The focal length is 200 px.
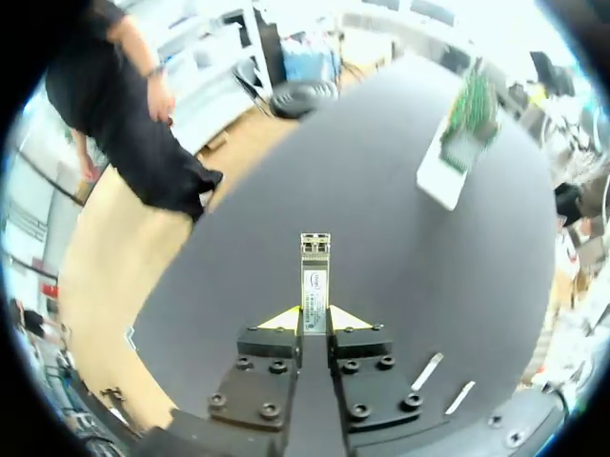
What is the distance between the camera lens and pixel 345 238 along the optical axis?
0.839ft

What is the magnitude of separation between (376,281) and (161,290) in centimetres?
31.2

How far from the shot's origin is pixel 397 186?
0.279m

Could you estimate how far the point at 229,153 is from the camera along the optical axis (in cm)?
126.9

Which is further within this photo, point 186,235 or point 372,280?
point 186,235

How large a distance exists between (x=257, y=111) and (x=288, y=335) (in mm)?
1796

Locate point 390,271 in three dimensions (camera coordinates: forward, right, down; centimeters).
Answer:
(23.9, 9.7, 5.0)

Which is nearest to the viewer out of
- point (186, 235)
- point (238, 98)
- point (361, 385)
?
point (361, 385)

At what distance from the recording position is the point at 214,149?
1.291m

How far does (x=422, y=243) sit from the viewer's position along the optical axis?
0.249 metres

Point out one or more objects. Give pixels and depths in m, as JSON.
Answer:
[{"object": "module", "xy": [315, 265], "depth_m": 0.107}]

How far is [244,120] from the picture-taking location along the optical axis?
4.605ft

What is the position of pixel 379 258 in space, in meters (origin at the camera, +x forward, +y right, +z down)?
(0.246, 0.084, 0.033)

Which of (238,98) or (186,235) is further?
(238,98)

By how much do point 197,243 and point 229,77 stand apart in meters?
1.806

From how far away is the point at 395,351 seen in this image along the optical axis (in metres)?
0.204

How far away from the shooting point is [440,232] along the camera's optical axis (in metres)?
0.253

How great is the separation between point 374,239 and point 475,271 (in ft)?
0.581
